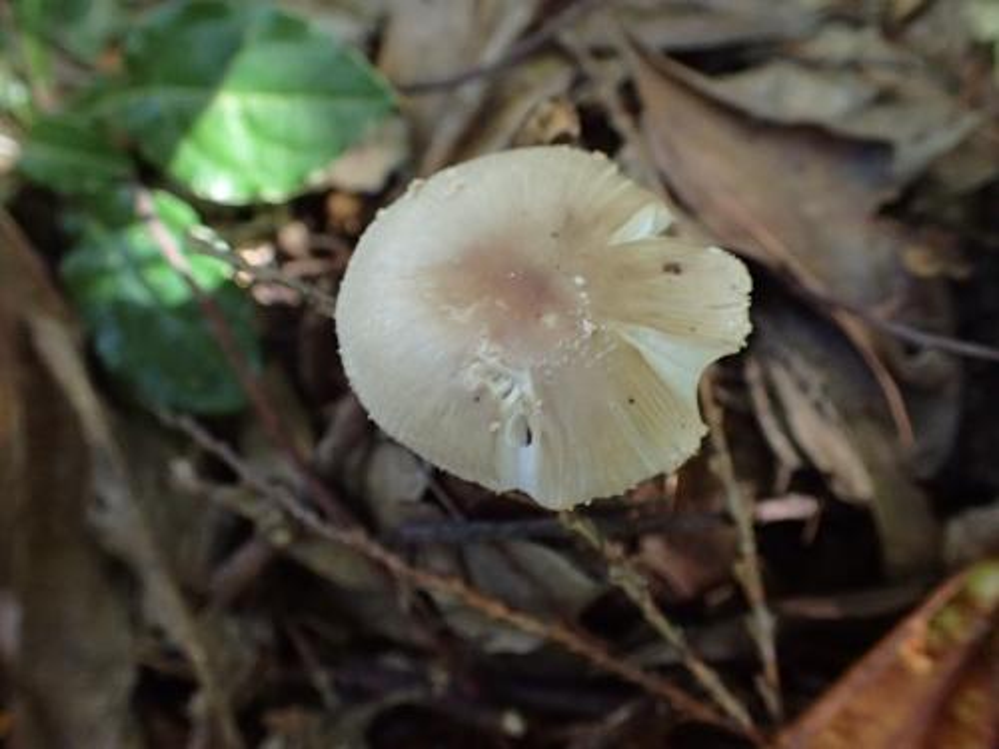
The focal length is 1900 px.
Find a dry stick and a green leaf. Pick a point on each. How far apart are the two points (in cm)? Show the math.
Dry stick: at (364, 538), depth: about 25.5 cm
Green leaf: at (160, 314), depth: about 28.3 cm
Difference in the image plane: about 4.5 cm
Depth difference = 28.3 - 25.5 = 2.8 cm
Total distance = sqrt(difference in the image plane^2 + depth difference^2) = sqrt(4.5^2 + 2.8^2) = 5.3 cm
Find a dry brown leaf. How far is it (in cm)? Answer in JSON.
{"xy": [806, 226], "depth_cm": 27.9}
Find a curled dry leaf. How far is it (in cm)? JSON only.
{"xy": [844, 430], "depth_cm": 26.9}
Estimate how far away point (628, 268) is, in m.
0.23
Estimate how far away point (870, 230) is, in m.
0.28
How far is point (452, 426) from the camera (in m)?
0.22
